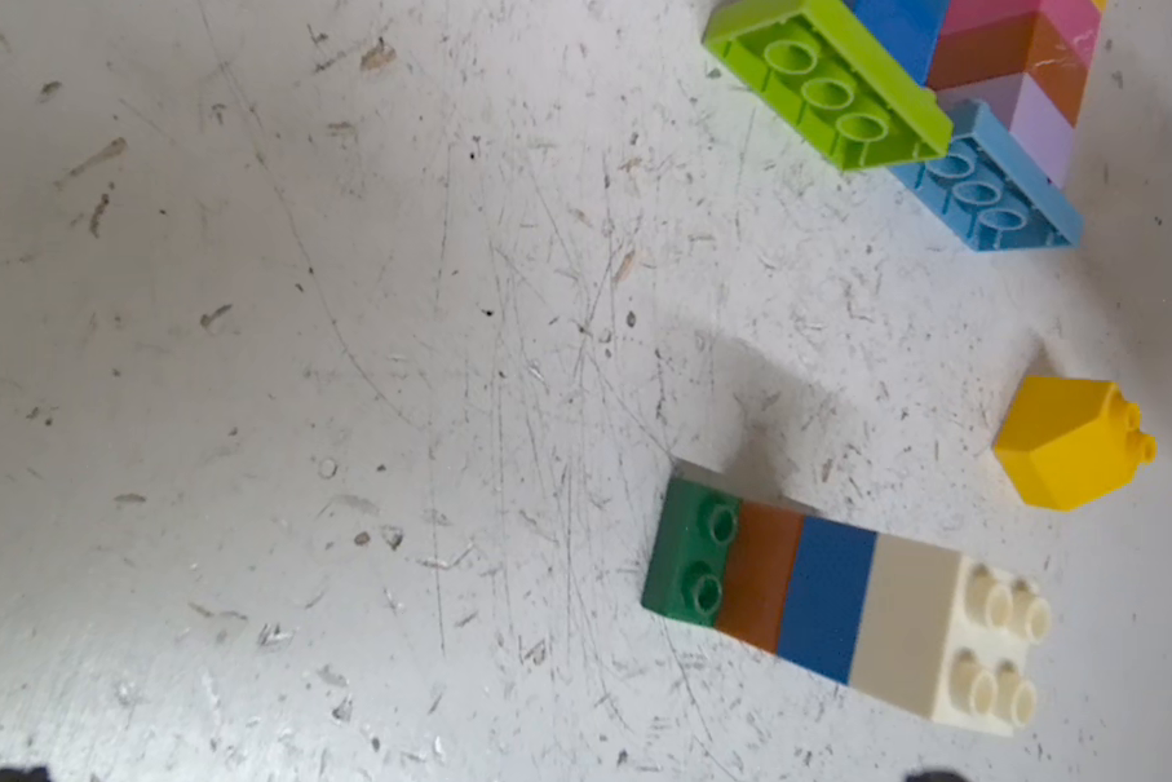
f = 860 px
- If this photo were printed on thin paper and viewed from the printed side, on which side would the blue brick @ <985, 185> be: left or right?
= right
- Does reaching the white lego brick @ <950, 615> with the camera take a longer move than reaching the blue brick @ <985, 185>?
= no
